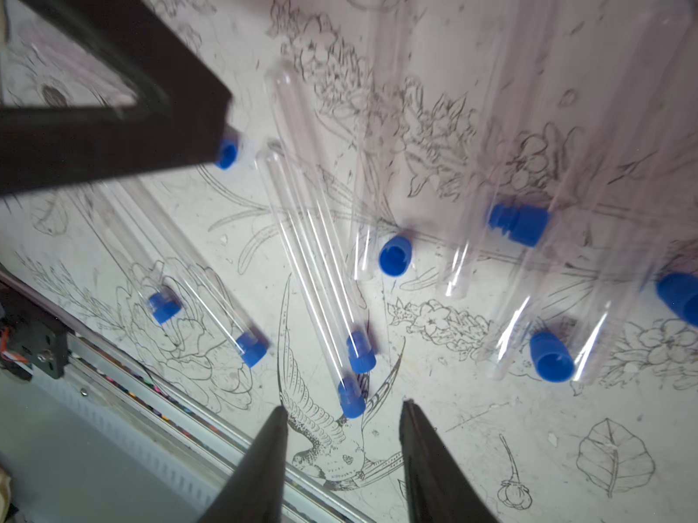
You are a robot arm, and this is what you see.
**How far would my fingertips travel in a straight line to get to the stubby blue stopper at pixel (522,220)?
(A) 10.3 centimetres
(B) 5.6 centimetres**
(A)

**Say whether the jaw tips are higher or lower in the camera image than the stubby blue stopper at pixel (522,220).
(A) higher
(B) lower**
(B)

